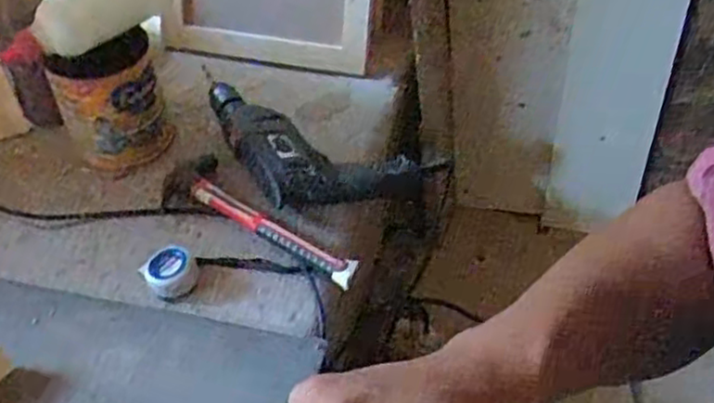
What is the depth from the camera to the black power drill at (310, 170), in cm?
85.8
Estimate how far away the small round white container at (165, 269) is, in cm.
74.5
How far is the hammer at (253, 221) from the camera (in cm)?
80.7
